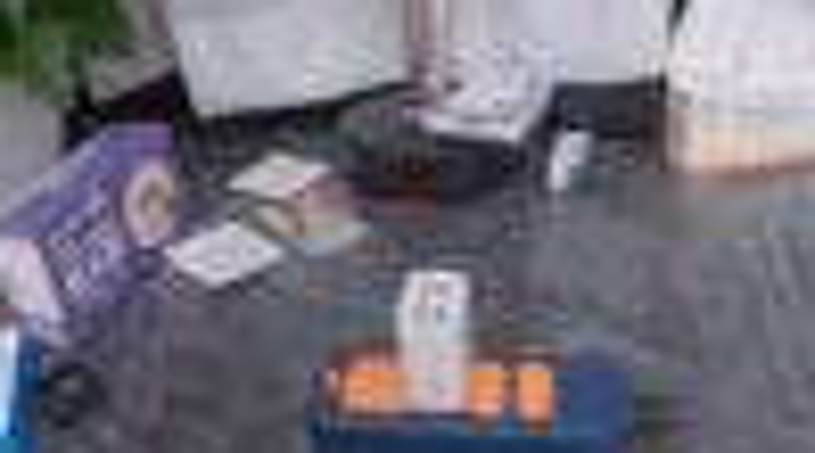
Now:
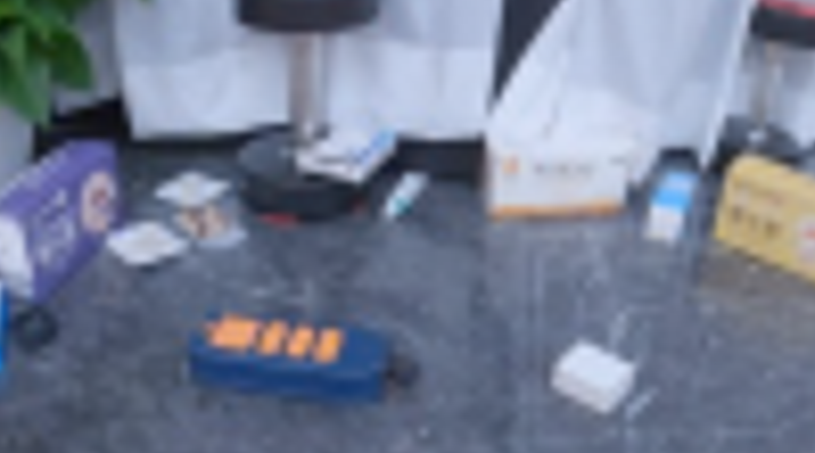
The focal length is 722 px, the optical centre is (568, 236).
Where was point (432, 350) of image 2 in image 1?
[675, 373]
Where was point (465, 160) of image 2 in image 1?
[641, 108]
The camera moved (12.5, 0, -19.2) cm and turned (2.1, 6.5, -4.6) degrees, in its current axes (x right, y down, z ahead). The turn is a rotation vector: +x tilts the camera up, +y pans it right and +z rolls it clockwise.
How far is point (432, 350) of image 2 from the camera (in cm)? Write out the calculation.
In image 1: (675, 373)
Lens distortion: small
Corrected for the turn = (675, 373) rotated by (-2.1, -6.5, 4.6) degrees = (581, 404)
Parallax in x = 581 - 432 = 149 px
Pixels from centre = 581 - 568 = 13 px
Depth = (focal length * move right - pixels from centre * move ahead) / parallax = (722 * 12.5 - 13 * (-19.2)) / 149 = (9025 - (-249.6)) / 149 = 9274.6 / 149 = 62.2 cm
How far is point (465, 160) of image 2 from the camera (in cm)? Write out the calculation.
In image 1: (641, 108)
Lens distortion: small
Corrected for the turn = (641, 108) rotated by (-2.1, -6.5, 4.6) degrees = (568, 139)
Parallax in x = 568 - 465 = 103 px
Pixels from centre = 568 - 568 = 0 px
Depth = (focal length * move right - pixels from centre * move ahead) / parallax = (722 * 12.5 - 0 * (-19.2)) / 103 = (9025 - 0) / 103 = 9025 / 103 = 87.6 cm
